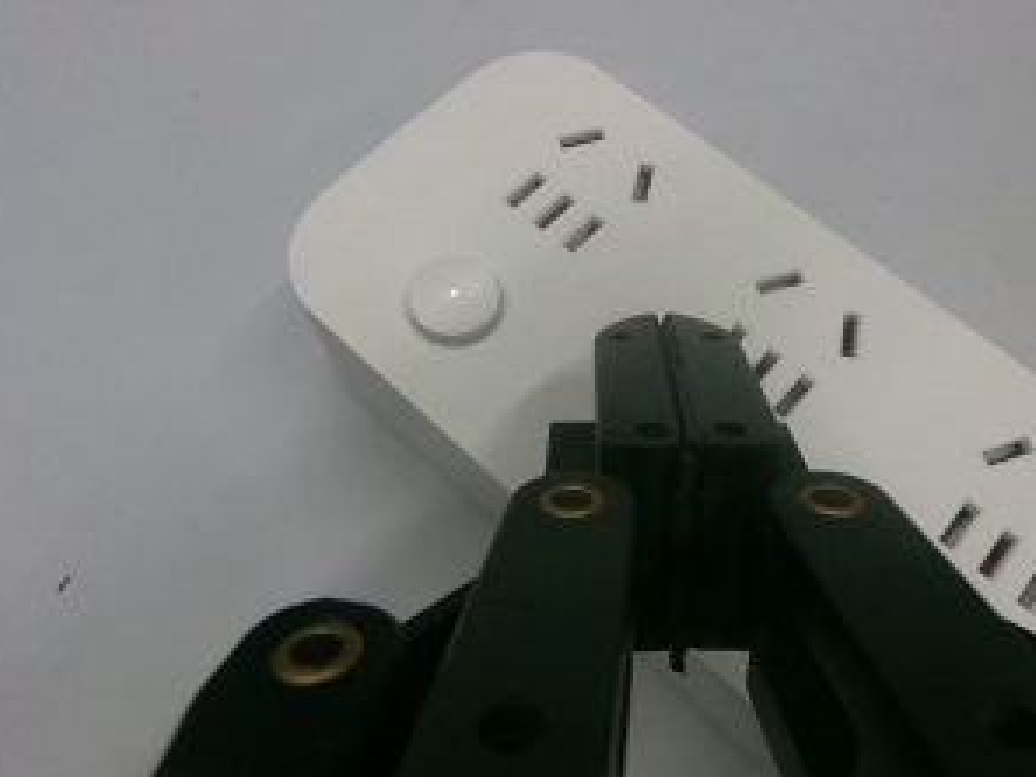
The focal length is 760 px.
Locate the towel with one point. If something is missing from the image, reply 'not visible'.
not visible

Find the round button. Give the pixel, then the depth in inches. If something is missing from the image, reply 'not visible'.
(x=456, y=299), 4.6 in

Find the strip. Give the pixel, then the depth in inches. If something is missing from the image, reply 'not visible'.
(x=915, y=383), 4.6 in

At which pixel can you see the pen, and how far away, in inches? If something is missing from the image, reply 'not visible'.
not visible

